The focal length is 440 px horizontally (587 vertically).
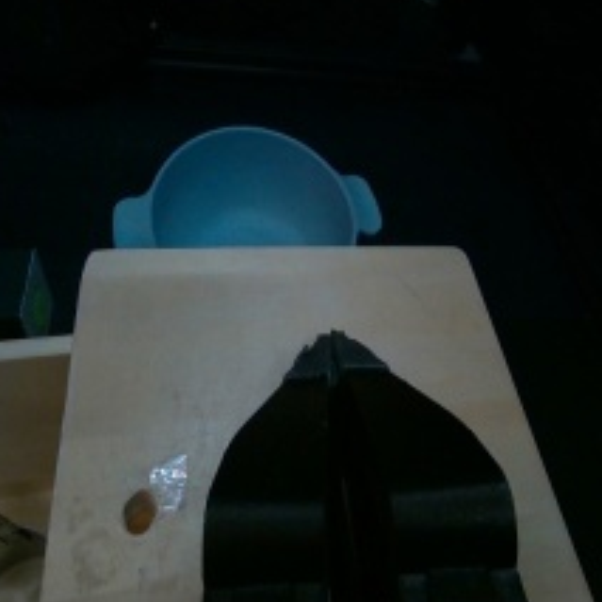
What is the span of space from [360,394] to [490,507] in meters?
0.040

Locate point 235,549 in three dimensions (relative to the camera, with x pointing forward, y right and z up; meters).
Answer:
(0.070, -0.010, -0.030)

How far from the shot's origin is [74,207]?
0.991 feet

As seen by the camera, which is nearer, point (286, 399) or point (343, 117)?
point (286, 399)

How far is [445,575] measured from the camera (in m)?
0.069

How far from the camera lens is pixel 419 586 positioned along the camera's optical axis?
0.069m

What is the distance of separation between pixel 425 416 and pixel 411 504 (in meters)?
0.024

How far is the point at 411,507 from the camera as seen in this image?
70 mm

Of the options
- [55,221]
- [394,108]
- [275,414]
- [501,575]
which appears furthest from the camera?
[394,108]

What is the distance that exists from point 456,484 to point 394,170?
0.318 meters

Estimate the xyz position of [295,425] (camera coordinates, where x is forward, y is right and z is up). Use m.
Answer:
(0.093, -0.001, -0.020)

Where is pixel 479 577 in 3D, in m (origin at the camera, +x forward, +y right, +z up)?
(0.069, 0.028, -0.033)

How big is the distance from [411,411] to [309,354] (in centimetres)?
4.0

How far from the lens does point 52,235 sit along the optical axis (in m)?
0.289

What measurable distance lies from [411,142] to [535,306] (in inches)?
5.82

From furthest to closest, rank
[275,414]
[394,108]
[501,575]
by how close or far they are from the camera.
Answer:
1. [394,108]
2. [275,414]
3. [501,575]

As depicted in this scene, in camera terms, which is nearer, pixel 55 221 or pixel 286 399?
pixel 286 399

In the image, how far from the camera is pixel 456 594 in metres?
0.067

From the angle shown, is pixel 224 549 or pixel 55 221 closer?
pixel 224 549

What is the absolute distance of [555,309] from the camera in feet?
1.057

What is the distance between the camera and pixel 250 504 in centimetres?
7.2

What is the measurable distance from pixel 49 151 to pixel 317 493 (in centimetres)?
33.0

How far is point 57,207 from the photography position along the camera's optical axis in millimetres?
300
